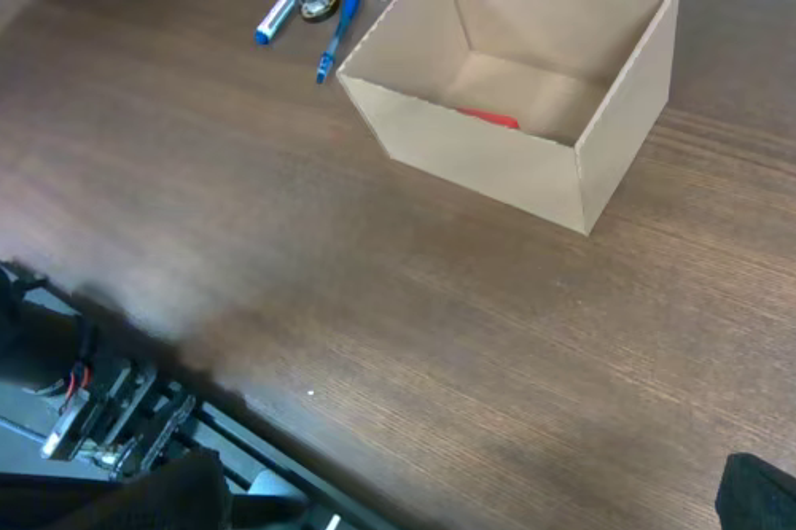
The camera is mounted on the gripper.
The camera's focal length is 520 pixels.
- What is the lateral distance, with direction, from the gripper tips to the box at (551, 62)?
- right: 6.3 centimetres
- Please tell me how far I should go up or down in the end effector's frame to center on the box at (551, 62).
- up: 6.1 centimetres
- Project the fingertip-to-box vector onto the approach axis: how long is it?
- ~40.6 centimetres
